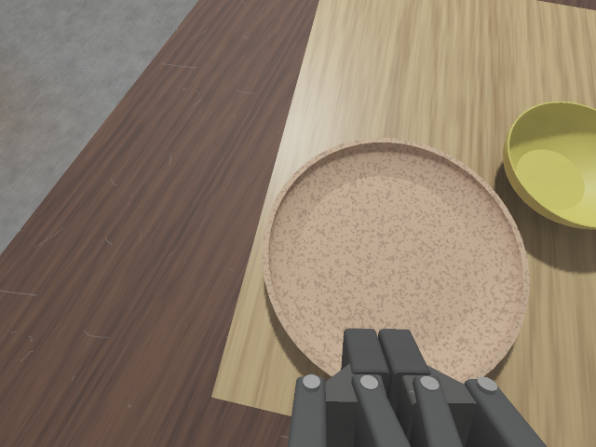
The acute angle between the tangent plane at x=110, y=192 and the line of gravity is 90°.
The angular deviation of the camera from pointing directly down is 20°.
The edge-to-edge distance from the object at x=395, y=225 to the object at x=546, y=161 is 11 millimeters.
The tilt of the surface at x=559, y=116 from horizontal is 58°.
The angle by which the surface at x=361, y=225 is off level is 0°.
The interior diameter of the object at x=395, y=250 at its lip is 164 millimeters.
